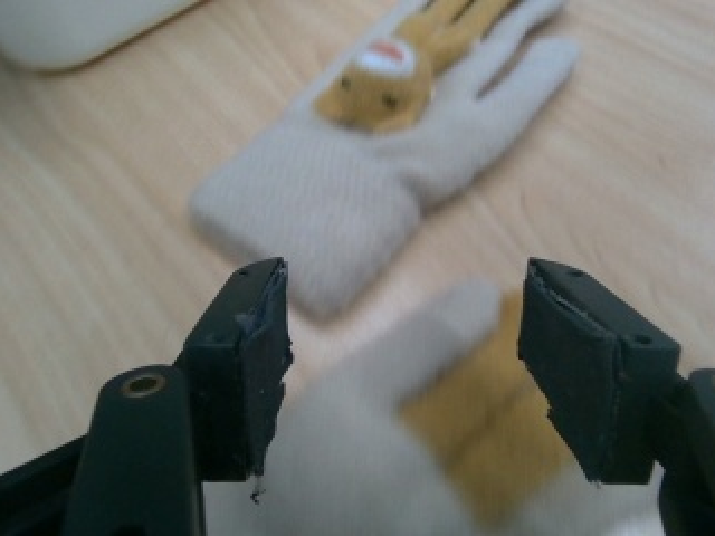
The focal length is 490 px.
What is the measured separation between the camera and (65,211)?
199 mm

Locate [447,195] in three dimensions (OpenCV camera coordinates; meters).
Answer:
(0.032, -0.026, 0.174)

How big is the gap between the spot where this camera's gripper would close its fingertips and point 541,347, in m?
0.034

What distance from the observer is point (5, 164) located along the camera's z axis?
0.710ft

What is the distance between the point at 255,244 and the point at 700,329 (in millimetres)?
146

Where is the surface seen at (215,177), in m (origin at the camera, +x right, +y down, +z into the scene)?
(-0.053, -0.034, 0.182)

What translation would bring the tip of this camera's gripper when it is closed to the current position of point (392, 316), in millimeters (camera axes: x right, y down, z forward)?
(1, 10, 49)

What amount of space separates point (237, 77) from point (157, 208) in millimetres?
79

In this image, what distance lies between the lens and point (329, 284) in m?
0.161

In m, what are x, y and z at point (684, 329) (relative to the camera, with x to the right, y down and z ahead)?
(0.102, 0.019, 0.150)

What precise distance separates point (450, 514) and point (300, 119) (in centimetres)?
14.7

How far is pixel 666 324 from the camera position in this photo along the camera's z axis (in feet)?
0.495

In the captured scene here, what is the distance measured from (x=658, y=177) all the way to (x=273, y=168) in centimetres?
14.3

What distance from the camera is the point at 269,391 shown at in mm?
84

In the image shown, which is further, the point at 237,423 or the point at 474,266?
the point at 474,266

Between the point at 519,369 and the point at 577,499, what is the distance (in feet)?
0.124

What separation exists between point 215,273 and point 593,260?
5.22 inches

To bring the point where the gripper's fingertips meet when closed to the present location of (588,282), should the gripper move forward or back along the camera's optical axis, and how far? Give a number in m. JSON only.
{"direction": "back", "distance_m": 0.024}

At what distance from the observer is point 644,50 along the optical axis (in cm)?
21.4

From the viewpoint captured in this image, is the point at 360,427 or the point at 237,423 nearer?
the point at 237,423

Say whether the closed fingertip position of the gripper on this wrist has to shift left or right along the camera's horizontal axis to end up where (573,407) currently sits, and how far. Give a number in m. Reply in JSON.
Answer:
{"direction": "right", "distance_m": 0.026}

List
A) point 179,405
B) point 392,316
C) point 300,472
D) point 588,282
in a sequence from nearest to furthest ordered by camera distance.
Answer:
point 179,405, point 588,282, point 300,472, point 392,316

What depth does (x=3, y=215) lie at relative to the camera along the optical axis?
0.659ft

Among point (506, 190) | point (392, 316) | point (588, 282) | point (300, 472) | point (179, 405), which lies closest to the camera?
point (179, 405)

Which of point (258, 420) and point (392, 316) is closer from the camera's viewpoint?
point (258, 420)

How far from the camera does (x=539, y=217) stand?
17.5 centimetres

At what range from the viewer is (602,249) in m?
0.166
